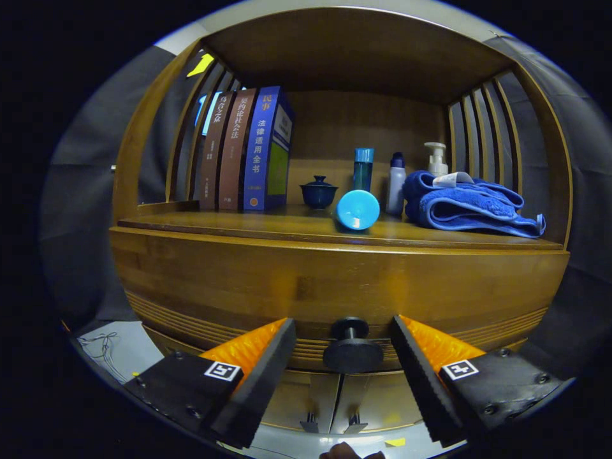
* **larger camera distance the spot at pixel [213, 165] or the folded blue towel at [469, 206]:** The spot at pixel [213, 165].
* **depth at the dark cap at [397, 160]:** 0.353 metres.
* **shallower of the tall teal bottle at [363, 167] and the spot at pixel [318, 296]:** The spot at pixel [318, 296].
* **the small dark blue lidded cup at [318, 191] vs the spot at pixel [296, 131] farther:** The spot at pixel [296, 131].
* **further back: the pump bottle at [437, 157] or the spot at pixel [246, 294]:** The pump bottle at [437, 157].
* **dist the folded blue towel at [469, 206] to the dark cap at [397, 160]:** 0.227 metres.
